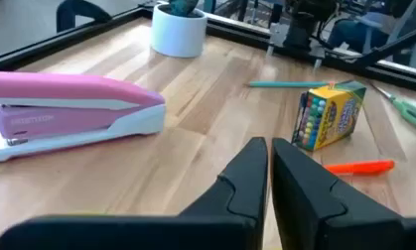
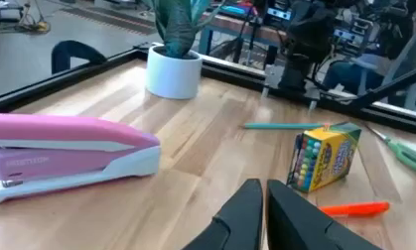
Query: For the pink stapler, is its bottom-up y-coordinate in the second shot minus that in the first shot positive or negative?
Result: Negative
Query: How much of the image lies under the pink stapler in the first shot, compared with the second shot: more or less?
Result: More
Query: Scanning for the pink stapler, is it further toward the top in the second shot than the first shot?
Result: No
